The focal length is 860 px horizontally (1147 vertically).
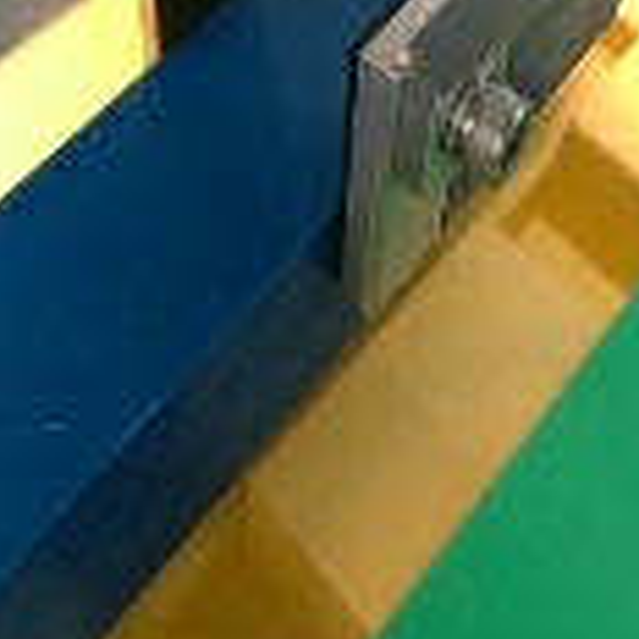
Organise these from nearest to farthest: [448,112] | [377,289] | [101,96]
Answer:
[448,112] → [377,289] → [101,96]

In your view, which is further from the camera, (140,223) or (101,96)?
(101,96)

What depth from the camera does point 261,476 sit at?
0.155 m

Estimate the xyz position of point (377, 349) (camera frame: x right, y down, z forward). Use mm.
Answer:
(11, 5, 169)

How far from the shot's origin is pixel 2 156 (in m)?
0.182

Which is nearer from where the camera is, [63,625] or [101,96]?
[63,625]

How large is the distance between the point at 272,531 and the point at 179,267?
0.163 ft

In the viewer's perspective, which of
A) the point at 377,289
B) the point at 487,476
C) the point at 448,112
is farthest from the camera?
the point at 487,476

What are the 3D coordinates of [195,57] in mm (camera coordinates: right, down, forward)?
(-21, -32, 142)

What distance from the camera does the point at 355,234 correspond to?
0.127m

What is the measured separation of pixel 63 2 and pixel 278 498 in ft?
0.614

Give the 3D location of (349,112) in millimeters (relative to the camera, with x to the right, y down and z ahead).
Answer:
(4, -21, 117)

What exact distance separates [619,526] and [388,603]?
3.9 cm

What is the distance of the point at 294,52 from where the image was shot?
0.470 ft

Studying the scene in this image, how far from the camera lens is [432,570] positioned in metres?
0.120

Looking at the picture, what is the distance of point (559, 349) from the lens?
0.563 ft

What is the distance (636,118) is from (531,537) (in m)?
0.110

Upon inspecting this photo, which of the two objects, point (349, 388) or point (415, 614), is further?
point (349, 388)

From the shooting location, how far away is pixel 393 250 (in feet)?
0.426

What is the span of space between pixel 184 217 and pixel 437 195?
38 mm

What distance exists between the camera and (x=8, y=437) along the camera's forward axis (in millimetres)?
108

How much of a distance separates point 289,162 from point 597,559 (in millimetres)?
62

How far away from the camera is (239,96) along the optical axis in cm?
13.8
